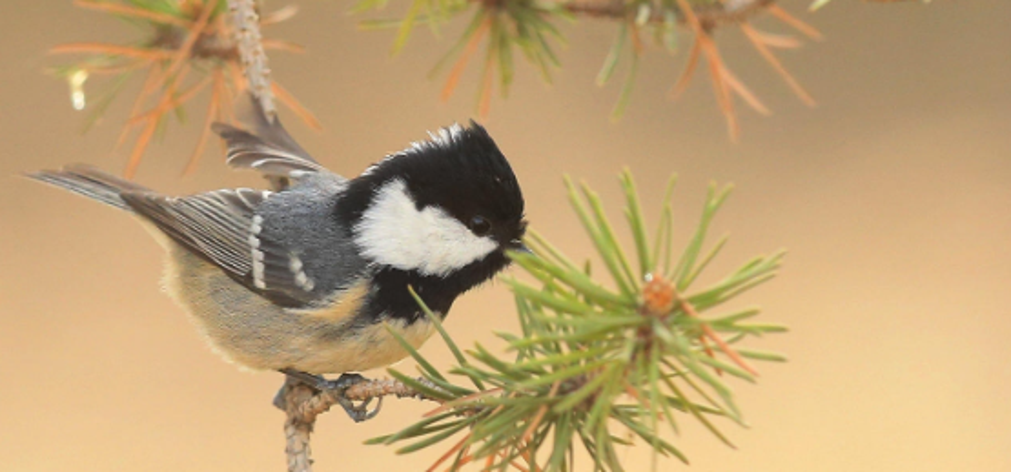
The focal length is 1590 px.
<question>So how long's the bird, in inches? Round it.</question>
<answer>around 4 inches</answer>
